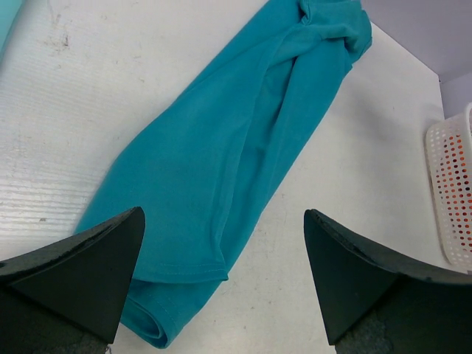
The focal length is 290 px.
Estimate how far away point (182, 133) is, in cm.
27.0
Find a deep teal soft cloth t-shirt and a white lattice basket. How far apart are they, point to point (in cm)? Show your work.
Deep teal soft cloth t-shirt: pixel (203, 169), depth ≈ 27.7 cm
White lattice basket: pixel (448, 138), depth ≈ 57.0 cm
Difference across the image ≈ 46.0 cm
Depth difference = 57.0 - 27.7 = 29.3 cm
Straight-line distance = √(difference across the image² + depth difference²) = √(46.0² + 29.3²) = 54.5 cm
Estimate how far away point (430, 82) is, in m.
0.702
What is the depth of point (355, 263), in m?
0.087
